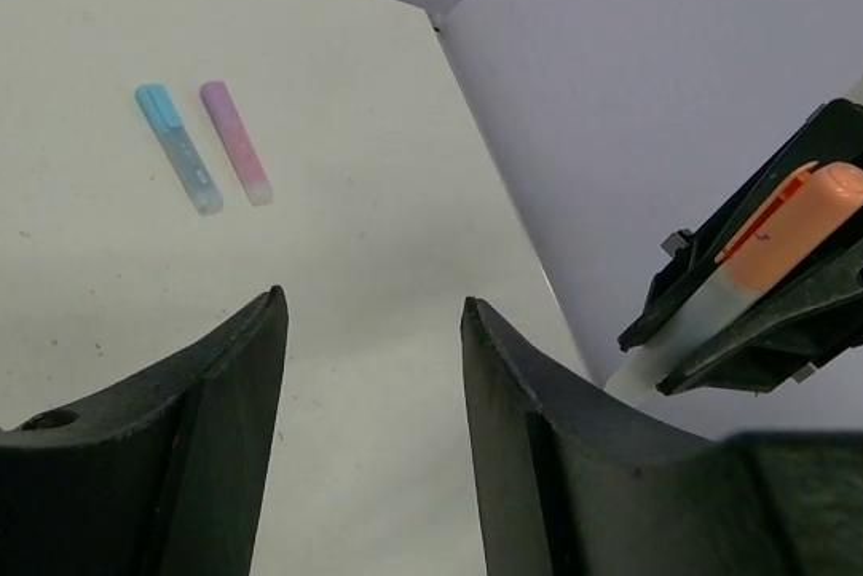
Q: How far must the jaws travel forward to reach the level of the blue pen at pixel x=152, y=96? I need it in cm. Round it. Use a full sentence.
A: To be level with the blue pen at pixel x=152, y=96, the gripper must still advance 33 centimeters.
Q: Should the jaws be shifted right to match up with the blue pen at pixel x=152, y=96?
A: No
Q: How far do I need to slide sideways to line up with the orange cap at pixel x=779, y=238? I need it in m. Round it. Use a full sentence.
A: Relative to the jaws, the side-to-side position of the orange cap at pixel x=779, y=238 is 0.12 meters right.
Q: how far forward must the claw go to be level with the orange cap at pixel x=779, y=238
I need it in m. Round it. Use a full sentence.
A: The fingertips would draw even with the orange cap at pixel x=779, y=238 after a forward move of 0.04 meters.
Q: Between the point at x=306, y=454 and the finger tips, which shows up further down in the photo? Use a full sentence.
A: In the photo, the point at x=306, y=454 appears further down.
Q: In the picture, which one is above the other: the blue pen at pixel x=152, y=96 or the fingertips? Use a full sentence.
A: The blue pen at pixel x=152, y=96 appears above the fingertips in the picture.
